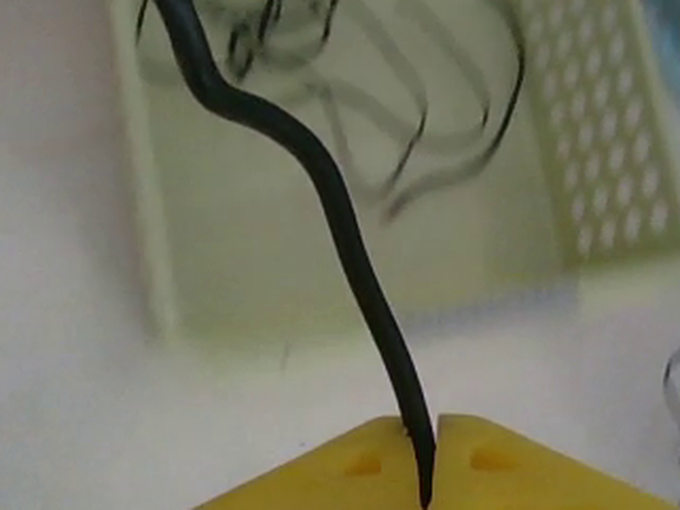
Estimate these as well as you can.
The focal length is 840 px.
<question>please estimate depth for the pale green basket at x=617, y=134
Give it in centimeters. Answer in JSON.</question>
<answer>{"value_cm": 34.6}</answer>
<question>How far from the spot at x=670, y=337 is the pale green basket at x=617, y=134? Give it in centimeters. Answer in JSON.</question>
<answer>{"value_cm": 12.1}</answer>
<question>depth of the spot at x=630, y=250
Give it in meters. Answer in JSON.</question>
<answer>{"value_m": 0.346}</answer>
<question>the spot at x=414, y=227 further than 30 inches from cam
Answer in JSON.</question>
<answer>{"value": false}</answer>
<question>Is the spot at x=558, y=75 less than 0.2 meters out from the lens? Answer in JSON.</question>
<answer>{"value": false}</answer>
